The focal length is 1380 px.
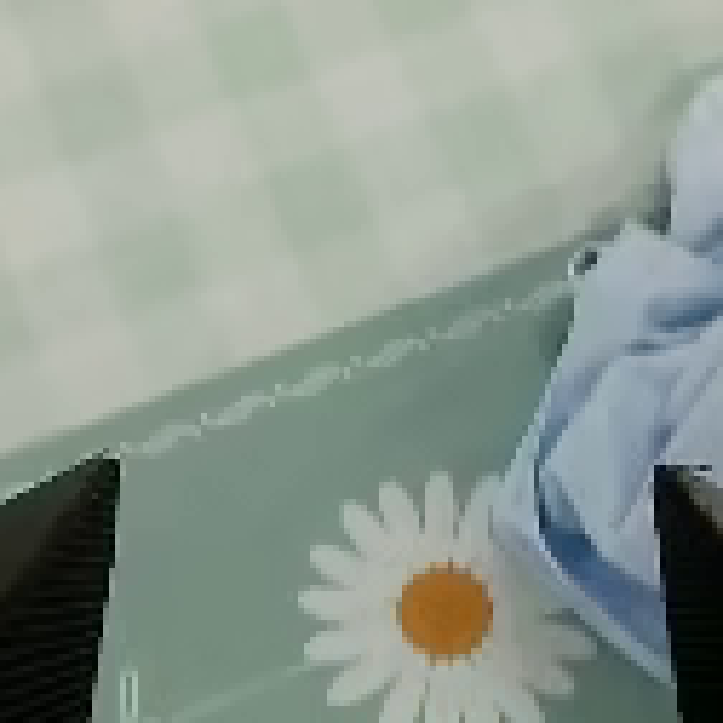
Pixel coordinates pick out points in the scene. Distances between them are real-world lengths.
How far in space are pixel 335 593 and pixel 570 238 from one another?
182mm

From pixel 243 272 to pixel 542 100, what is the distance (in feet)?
0.50

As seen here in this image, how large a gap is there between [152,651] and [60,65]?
26.2cm

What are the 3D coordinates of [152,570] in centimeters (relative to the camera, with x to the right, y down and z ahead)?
(-8.7, 8.7, 57.8)

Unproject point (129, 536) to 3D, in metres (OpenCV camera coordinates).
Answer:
(-0.096, 0.073, 0.579)

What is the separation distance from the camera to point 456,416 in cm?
58.3

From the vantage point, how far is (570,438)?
22.72 inches

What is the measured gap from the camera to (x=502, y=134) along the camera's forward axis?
0.61m

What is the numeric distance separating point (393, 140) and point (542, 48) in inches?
3.15

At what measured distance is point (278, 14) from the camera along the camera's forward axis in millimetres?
622

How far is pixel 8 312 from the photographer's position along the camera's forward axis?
60.1 centimetres

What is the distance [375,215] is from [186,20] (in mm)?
128

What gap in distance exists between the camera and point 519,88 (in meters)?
0.61

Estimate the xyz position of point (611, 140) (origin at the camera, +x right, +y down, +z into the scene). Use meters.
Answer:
(0.110, -0.098, 0.603)

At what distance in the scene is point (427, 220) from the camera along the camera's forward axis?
60.0cm

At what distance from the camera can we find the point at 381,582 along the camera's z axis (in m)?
0.57

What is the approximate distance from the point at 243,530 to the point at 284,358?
74 mm

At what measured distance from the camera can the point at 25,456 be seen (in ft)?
1.93
